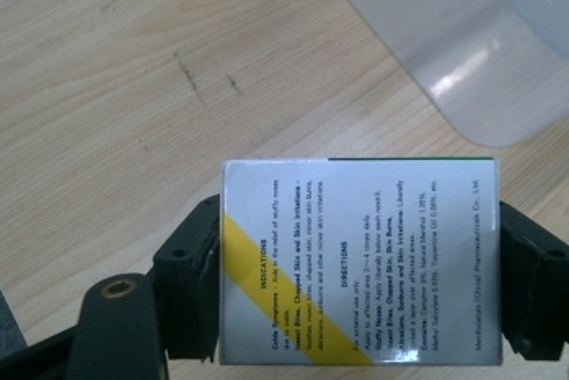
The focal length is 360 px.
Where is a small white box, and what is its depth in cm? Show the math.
Pixel: (361, 237)
Opposite edges: (222, 261), (498, 261)
Apparent span = 498 − 222 = 276 px
Actual span ≈ 6.3 cm
Distance from the camera = focal length × actual span / apparent span = 360 × 6.3 / 276 = 8.2 cm
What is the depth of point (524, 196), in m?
0.19
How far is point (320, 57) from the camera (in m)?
0.21
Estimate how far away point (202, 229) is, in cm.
8.0
